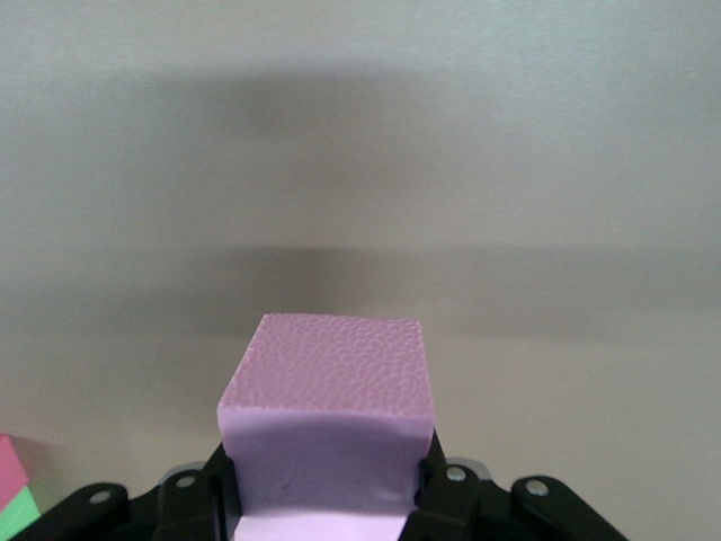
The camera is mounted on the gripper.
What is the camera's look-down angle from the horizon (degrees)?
65

